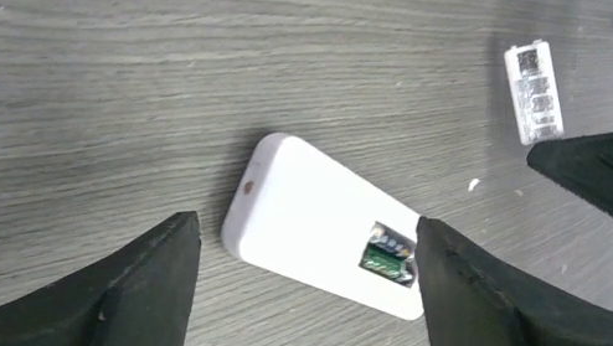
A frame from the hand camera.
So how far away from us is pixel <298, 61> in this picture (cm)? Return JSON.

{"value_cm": 21}

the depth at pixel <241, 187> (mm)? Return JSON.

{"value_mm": 194}

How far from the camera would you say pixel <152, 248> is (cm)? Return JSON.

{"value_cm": 11}

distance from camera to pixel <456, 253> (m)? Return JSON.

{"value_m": 0.11}

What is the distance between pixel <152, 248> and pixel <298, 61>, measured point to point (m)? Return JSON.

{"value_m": 0.12}

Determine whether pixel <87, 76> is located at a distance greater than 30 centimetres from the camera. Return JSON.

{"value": false}

